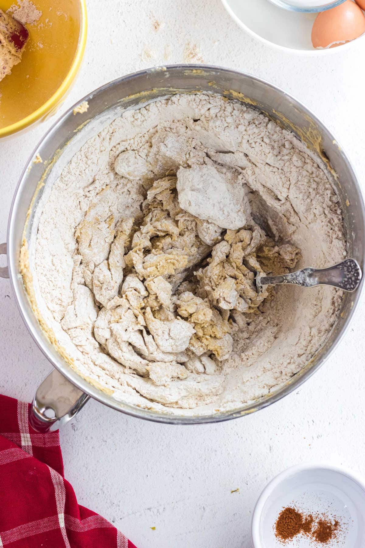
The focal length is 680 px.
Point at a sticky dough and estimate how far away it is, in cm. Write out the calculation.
Pixel: (186, 256)
Edge pixels: (143, 405), (234, 102)
Apparent span = √((234 − 143)² + (405 − 102)²) = 316 px
Real span ≈ 20.9 cm
Depth = focal length × real span ÷ apparent span = 680 × 20.9 ÷ 316 = 45.0 cm
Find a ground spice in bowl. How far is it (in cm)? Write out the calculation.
Pixel: (304, 526)
Edge pixels: (275, 523), (338, 530)
Apparent span = √((338 − 275)² + (530 − 523)²) = 63 px
Real span ≈ 4.4 cm
Depth = focal length × real span ÷ apparent span = 680 × 4.4 ÷ 63 = 47.5 cm
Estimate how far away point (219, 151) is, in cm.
45.0
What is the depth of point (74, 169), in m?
0.435
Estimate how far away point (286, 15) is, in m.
0.481
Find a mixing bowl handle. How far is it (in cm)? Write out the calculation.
Pixel: (55, 402)
Edge pixels: (35, 430), (71, 383)
Apparent span = √((71 − 35)² + (430 − 383)²) = 59 px
Real span ≈ 3.5 cm
Depth = focal length × real span ÷ apparent span = 680 × 3.5 ÷ 59 = 40.3 cm
